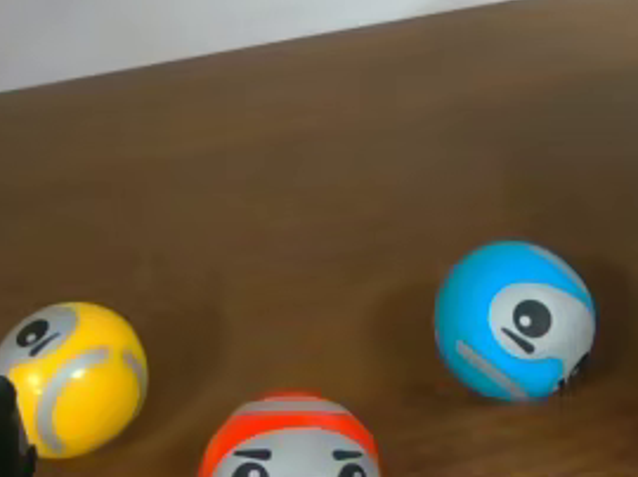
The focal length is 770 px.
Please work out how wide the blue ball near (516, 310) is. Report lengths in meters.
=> 0.055
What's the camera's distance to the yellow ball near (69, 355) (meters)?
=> 0.277
